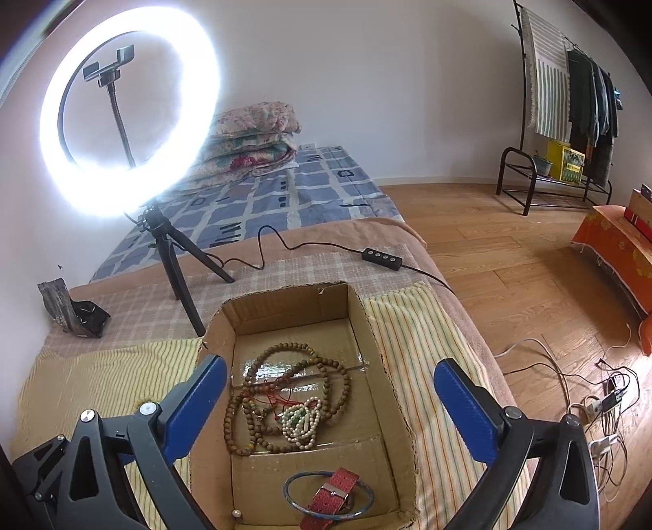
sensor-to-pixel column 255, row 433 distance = 8.5 in
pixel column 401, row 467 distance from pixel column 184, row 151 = 14.7 in
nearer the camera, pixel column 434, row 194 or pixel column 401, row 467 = pixel column 401, row 467
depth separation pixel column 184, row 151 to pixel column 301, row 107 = 39.0 in
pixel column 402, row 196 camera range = 56.1 in
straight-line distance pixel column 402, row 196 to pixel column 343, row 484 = 59.8 in
